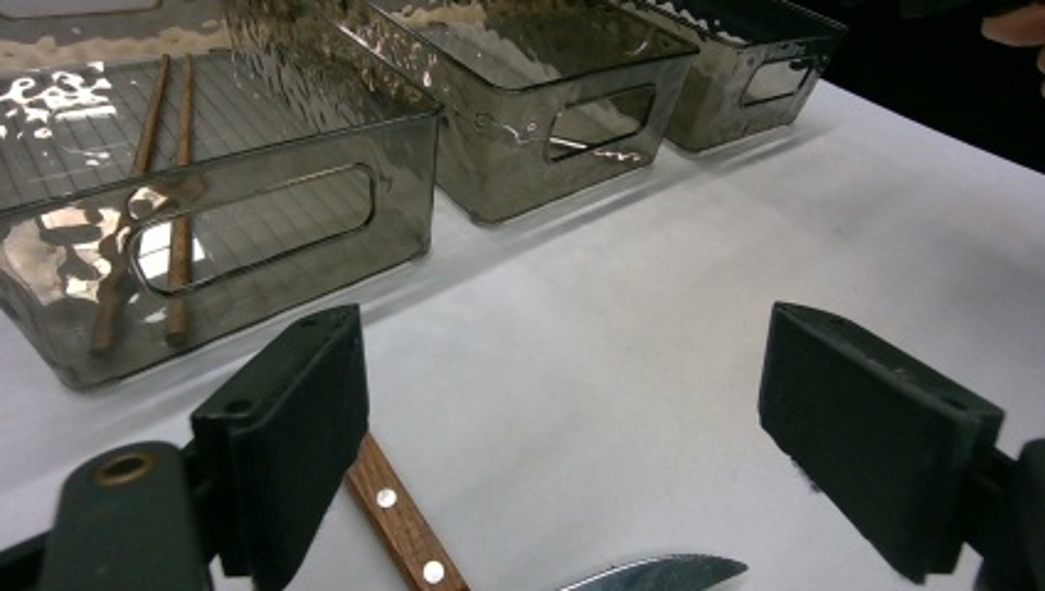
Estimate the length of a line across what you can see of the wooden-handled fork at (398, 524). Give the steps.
Real size ≈ 1.3 cm
Endpoints: (381, 536), (418, 512)
Apparent size = √((418 − 381)² + (536 − 512)²) = 44 px
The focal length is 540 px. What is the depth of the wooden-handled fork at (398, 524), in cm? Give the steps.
Depth = focal length × real size ÷ apparent size = 540 × 1.3 ÷ 44 = 16.0 cm
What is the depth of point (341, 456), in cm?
8.6
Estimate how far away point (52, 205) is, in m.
0.14
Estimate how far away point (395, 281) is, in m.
0.25
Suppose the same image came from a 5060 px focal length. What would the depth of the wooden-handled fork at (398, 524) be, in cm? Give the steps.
Depth = focal length × real size ÷ apparent size = 5060 × 1.3 ÷ 44 = 149.5 cm
